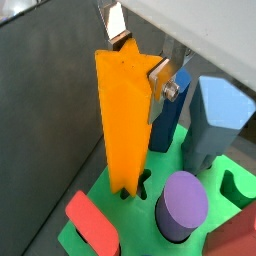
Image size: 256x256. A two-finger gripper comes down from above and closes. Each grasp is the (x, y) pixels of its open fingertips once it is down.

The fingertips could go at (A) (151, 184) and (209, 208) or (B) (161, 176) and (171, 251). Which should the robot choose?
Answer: B

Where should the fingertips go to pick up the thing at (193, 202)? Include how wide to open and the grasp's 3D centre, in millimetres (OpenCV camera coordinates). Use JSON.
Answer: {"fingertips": [[166, 174], [172, 251]], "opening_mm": 73, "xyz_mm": [56, 76, 199]}

